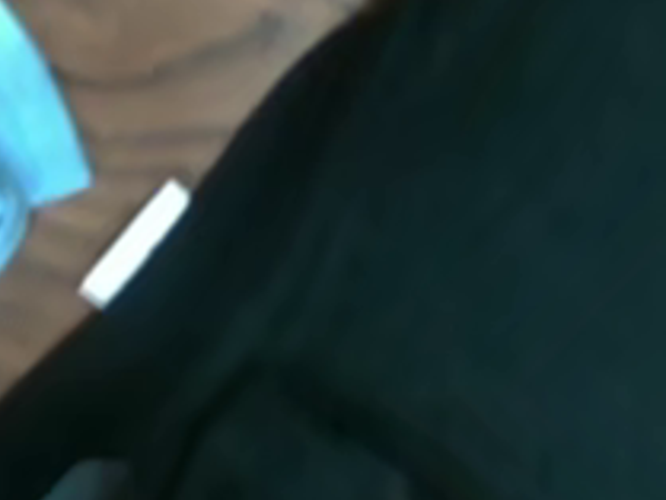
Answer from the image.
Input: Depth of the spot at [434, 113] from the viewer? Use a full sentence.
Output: Measured from the camera, the spot at [434, 113] is 18.9 centimetres away.
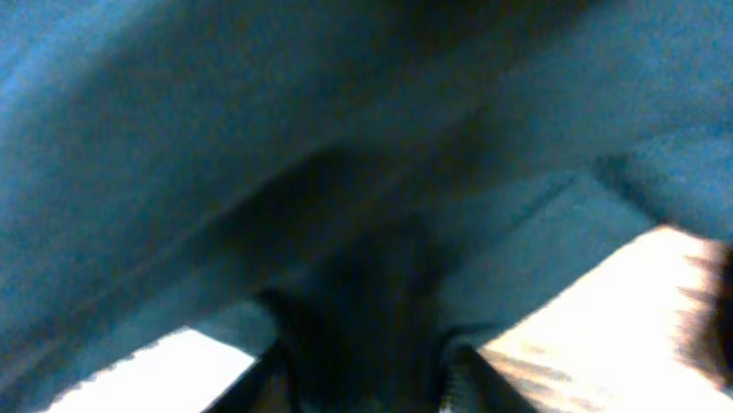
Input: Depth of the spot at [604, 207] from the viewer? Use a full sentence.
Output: Measured from the camera, the spot at [604, 207] is 10.0 centimetres away.
